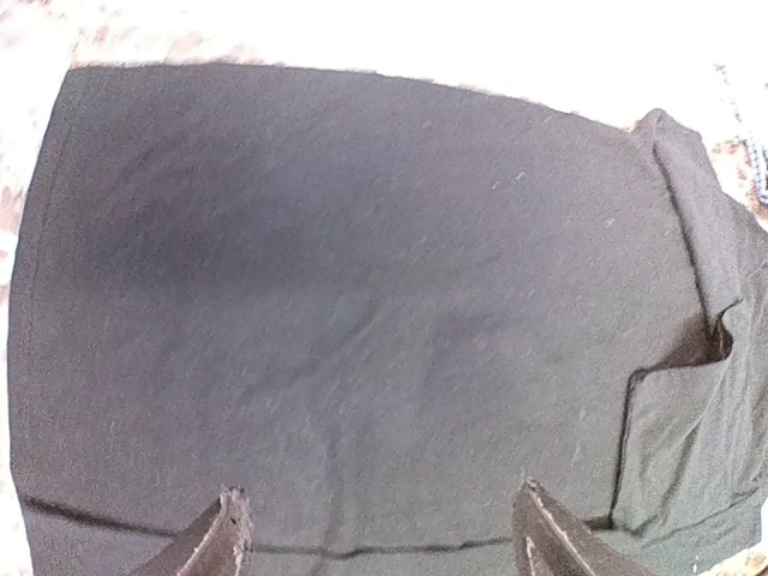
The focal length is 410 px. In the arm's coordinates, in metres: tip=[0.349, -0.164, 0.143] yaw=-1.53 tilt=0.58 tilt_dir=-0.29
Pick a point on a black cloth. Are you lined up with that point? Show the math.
Black cloth: pixel (369, 300)
Spot straight below the gripper: (333, 418)
Offset right in the picture ≈ 0.021 m
Offset up in the picture ≈ 0.065 m
Picture right, in the arm's axes = (cos(yaw), sin(yaw)) = (cos(-1.53), sin(-1.53)) = (0.041, -0.999)
Picture up, in the arm's axes = (-sin(yaw), cos(yaw)) = (0.999, 0.041)
Move = offset right × picture right + offset up × picture up = 0.021 × (0.041, -0.999) + 0.065 × (0.999, 0.041) = (0.066, -0.018) m
New position = tip + move = (0.349, -0.164) + (0.066, -0.018) = (0.415, -0.182) m
Distance to move = √(0.066² + (-0.018)²) = 0.068 m
Lined up (within 0.02 m)? 0.068 ≥ 0.02, so no
